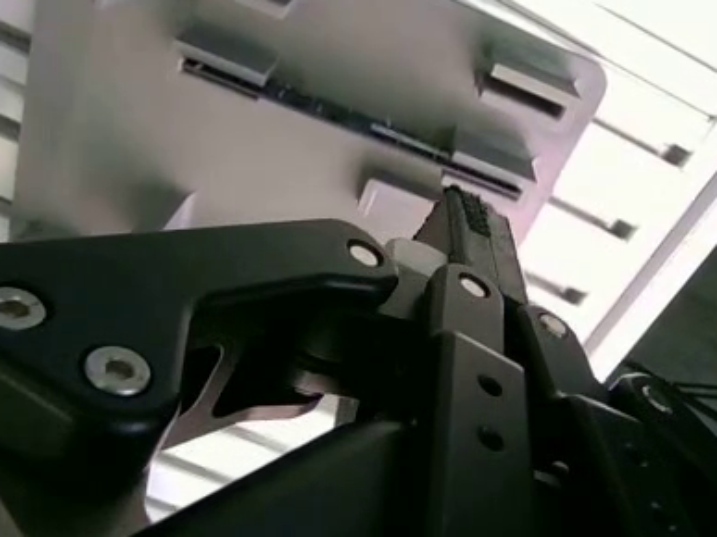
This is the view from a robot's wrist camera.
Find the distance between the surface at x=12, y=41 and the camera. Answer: About 307 mm.
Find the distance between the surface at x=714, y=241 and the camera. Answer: About 315 mm.
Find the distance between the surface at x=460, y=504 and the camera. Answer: About 73 mm.
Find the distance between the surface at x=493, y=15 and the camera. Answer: About 275 mm.
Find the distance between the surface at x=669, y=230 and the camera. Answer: About 316 mm.
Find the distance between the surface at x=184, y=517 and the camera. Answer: About 69 mm.
